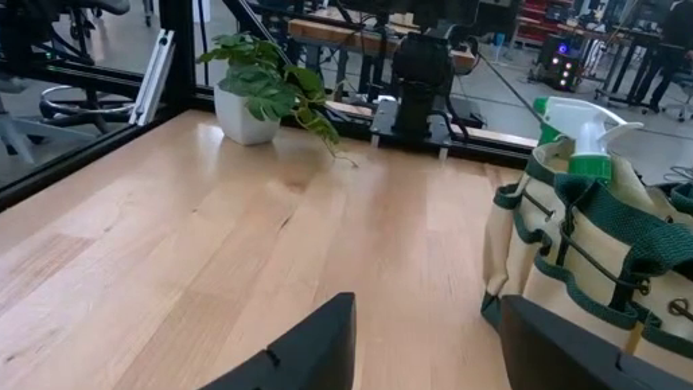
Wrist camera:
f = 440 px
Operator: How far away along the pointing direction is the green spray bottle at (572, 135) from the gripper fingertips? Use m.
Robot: 0.210 meters
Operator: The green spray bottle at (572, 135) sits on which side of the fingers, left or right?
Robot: right
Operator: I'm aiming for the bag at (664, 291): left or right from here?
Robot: right
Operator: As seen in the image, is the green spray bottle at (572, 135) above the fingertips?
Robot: yes
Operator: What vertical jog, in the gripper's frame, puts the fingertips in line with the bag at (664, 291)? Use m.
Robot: 0.044 meters down
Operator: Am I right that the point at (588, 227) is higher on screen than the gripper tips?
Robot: yes
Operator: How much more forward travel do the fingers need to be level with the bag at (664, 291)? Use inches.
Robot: 3.9 inches
